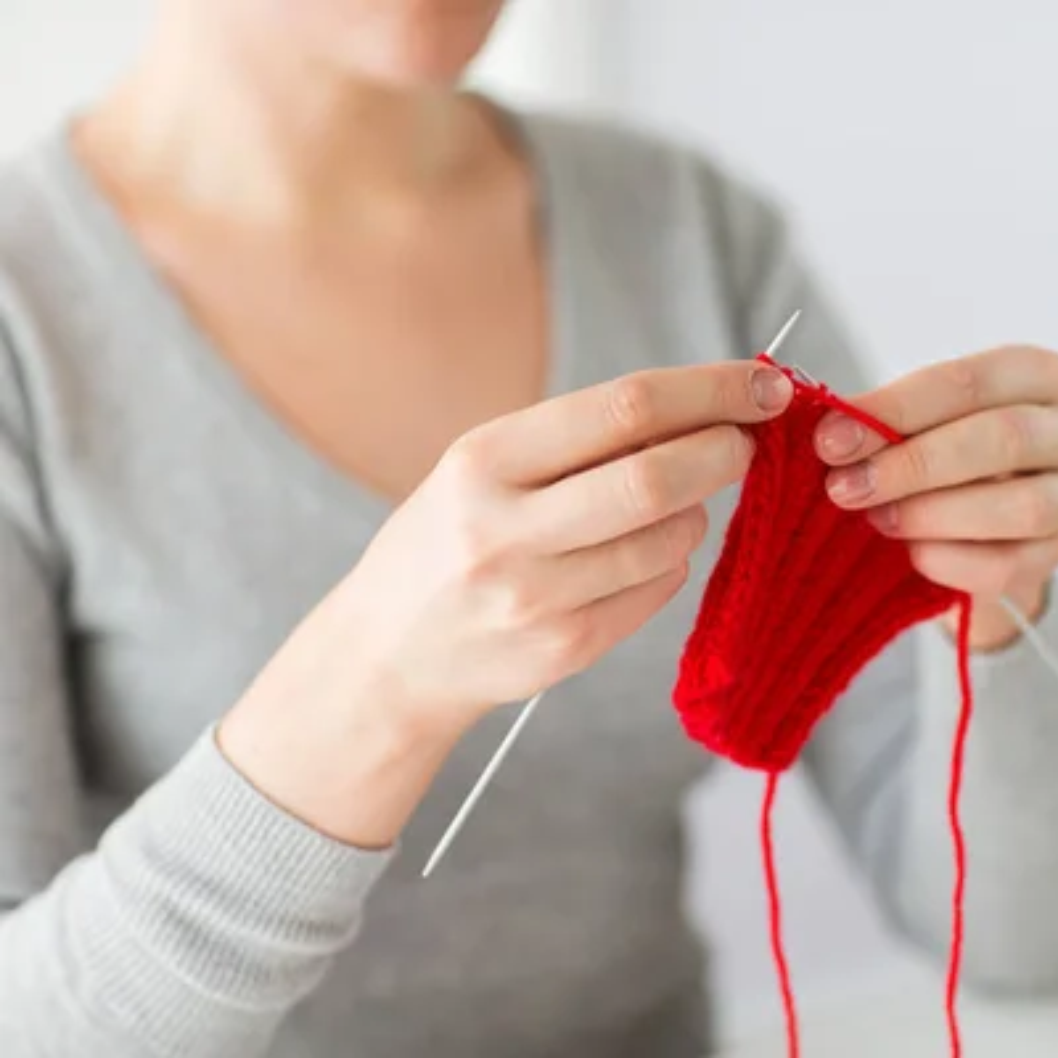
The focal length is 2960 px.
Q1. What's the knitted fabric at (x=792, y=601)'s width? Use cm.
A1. Approximately 6.9 cm.

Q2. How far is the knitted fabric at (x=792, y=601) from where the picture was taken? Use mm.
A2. About 866 mm.

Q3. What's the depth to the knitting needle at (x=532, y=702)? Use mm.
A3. Looks like 810 mm.

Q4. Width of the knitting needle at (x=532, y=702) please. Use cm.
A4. It measures about 0.3 cm.

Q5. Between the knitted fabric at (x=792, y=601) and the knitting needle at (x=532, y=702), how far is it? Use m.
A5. About 0.094 m, straight-line.

